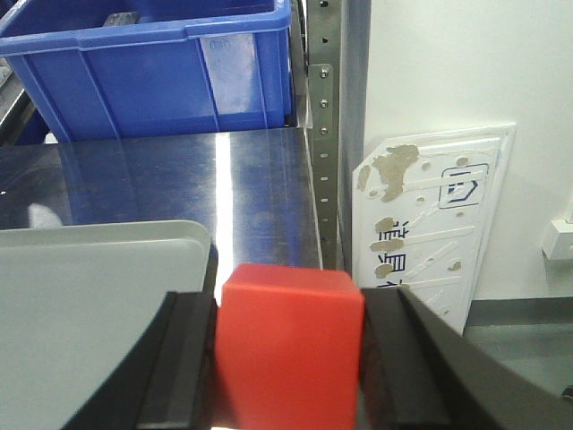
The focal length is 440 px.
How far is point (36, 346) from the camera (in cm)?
35.4
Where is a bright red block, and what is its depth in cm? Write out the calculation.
Location: (287, 345)
Endpoints: (214, 343), (360, 355)
Size in pixels = √((360 - 214)² + (355 - 343)²) = 146 px
Real size ≈ 3.2 cm
Depth = focal length · real size / size in pixels = 440 · 3.2 / 146 = 9.6 cm
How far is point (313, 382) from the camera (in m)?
0.097
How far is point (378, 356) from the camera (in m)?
0.098
